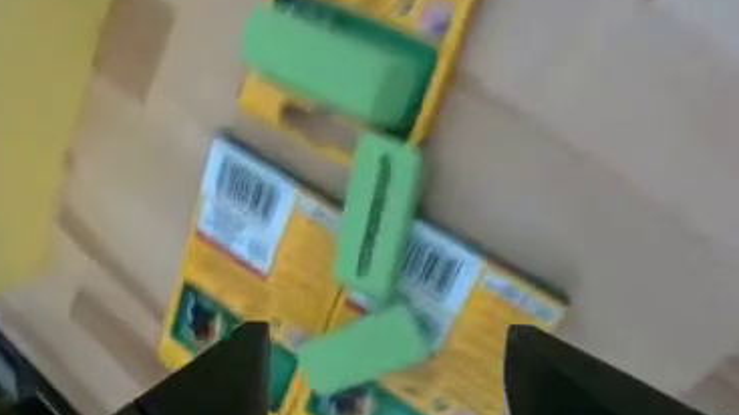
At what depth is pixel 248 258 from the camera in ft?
0.845

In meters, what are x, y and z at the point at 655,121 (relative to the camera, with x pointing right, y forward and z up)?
(0.081, 0.192, 0.024)

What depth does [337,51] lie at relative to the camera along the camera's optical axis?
21.0 centimetres

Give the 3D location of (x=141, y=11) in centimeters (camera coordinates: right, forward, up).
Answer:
(-9.4, 26.6, 8.0)

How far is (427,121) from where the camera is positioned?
0.215 meters

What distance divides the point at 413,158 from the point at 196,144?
4.19 inches

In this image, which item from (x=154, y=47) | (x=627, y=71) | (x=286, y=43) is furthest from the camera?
(x=154, y=47)

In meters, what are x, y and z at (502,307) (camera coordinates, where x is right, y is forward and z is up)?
(0.043, 0.215, -0.033)

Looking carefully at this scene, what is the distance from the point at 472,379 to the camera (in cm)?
22.5

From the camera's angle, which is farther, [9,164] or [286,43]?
[9,164]

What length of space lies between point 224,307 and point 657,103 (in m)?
0.177

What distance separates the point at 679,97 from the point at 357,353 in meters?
0.129

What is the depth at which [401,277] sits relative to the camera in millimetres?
229

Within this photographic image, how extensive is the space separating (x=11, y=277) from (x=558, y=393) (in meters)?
0.319

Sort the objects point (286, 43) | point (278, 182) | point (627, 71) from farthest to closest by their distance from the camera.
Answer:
point (278, 182), point (286, 43), point (627, 71)

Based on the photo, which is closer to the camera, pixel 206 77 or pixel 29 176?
pixel 206 77

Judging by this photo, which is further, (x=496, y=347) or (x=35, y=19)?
(x=35, y=19)

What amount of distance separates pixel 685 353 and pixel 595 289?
0.032m

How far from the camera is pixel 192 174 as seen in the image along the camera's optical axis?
10.81 inches

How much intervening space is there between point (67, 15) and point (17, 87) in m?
0.036

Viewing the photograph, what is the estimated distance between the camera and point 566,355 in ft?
0.305

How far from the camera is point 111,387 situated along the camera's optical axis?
1.096ft

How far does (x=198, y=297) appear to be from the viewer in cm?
27.5
